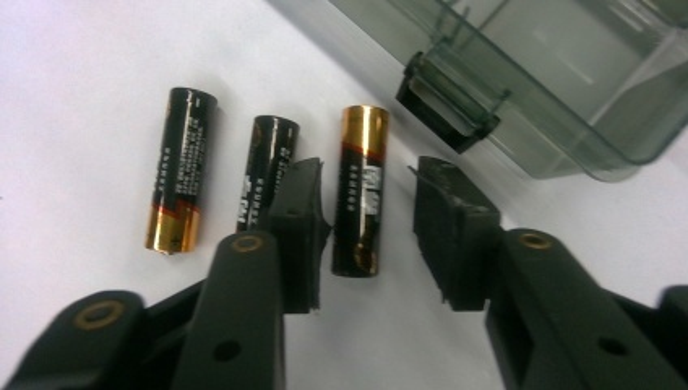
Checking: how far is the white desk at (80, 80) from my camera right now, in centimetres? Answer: 12.0cm
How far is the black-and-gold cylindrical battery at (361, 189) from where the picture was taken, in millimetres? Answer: 102mm
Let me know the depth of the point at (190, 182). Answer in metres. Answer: 0.106m
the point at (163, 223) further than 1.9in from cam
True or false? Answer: true
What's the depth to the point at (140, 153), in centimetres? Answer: 11.8cm
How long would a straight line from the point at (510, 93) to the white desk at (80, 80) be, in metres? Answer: 0.135m
